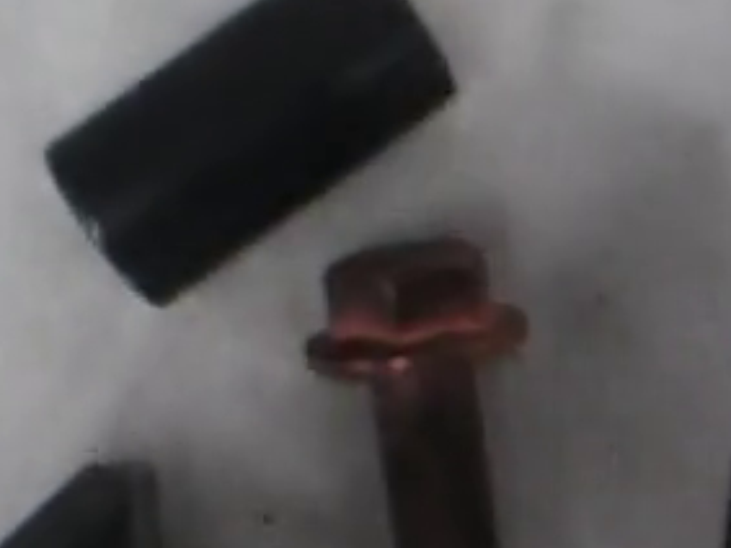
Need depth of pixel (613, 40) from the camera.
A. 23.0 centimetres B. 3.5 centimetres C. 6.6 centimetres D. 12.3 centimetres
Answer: D
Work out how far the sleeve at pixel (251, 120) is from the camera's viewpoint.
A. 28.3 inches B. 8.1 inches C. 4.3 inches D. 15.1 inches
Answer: C
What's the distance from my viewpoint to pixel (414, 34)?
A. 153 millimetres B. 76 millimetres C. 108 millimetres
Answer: C
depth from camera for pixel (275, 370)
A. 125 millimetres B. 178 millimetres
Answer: A
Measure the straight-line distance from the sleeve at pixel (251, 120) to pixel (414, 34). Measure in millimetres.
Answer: 16 millimetres
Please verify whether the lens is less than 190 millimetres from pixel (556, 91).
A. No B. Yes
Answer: B
